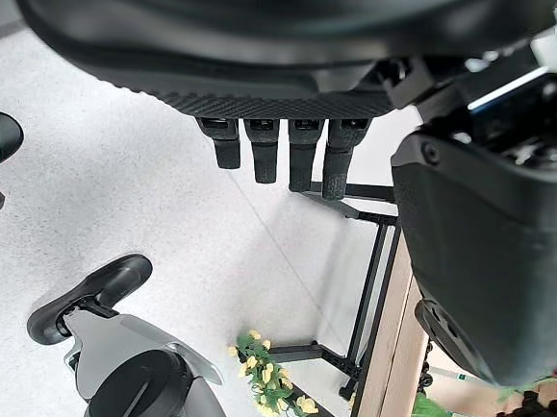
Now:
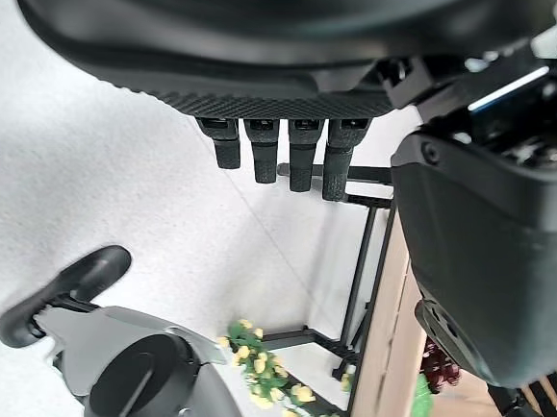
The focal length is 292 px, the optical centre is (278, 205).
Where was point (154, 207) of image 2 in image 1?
[174, 219]
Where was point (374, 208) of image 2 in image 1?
[384, 225]
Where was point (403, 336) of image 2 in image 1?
[404, 351]
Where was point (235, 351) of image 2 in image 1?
[243, 361]
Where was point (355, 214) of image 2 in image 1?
[365, 231]
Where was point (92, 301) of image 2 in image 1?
[115, 305]
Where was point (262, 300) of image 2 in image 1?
[271, 312]
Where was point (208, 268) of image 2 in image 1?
[220, 279]
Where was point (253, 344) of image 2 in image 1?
[261, 355]
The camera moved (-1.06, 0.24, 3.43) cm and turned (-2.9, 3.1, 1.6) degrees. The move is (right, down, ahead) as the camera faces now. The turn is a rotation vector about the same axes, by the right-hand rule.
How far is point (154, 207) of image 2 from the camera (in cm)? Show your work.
In image 1: (174, 219)
Lens distortion: small
Without the rotation = (174, 219) rotated by (2.9, -3.1, -1.6) degrees = (156, 208)
Parallax in x = 156 - 154 = 2 px, too small to triangulate
Estimated depth ~ 54.5 cm
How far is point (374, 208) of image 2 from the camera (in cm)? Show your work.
In image 1: (384, 225)
Lens distortion: small
Without the rotation = (384, 225) rotated by (2.9, -3.1, -1.6) degrees = (367, 207)
Parallax in x = 367 - 374 = -7 px, too small to triangulate
Estimated depth ~ 95.6 cm
